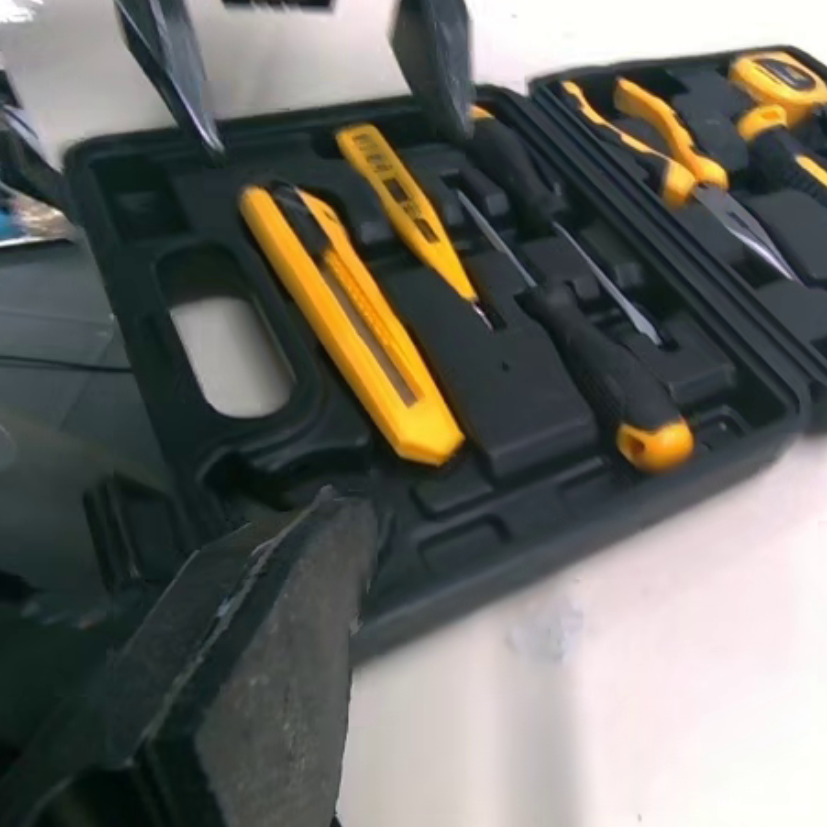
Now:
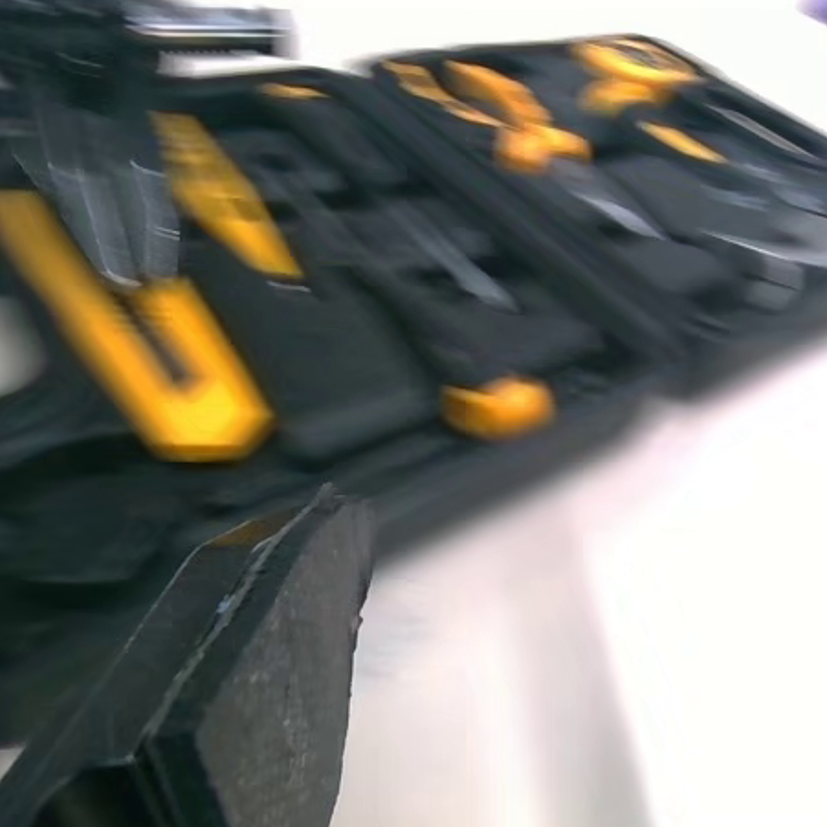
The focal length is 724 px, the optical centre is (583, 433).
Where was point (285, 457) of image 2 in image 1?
[479, 467]
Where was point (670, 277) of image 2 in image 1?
[803, 321]
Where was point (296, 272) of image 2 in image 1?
[472, 295]
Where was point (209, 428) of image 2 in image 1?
[416, 442]
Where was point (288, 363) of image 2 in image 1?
[474, 386]
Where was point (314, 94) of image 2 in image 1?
[482, 113]
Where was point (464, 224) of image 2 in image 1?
[617, 254]
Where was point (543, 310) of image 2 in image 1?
[688, 346]
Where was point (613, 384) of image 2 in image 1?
[746, 421]
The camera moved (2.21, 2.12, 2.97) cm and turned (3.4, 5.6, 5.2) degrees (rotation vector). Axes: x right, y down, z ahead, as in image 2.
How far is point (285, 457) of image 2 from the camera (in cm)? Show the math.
Same point in image 1: (479, 467)
Lens distortion: small
Without the rotation = (479, 467) rotated by (-3.4, -5.6, -5.2) degrees = (410, 524)
Disparity in x = 410 - 285 = 125 px
Pixels from centre = 410 - 583 = -173 px
Depth = (focal length × move right - pixels from centre × move ahead) / disparity = (724 × 2.21 - (-173) × 2.97) / 125 = (1600.04 - (-513.81)) / 125 = 2113.85 / 125 = 16.9 cm
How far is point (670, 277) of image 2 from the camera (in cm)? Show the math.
Same point in image 1: (803, 321)
Lens distortion: small
Without the rotation = (803, 321) rotated by (-3.4, -5.6, -5.2) degrees = (718, 351)
Disparity in y = 351 - 277 = 74 px
Pixels from centre = 351 - 433 = -82 px
Depth = (focal length × move down - pixels from centre × move ahead) / disparity = (724 × 2.12 - (-82) × 2.97) / 74 = (1534.88 - (-243.54)) / 74 = 1778.42 / 74 = 24.0 cm
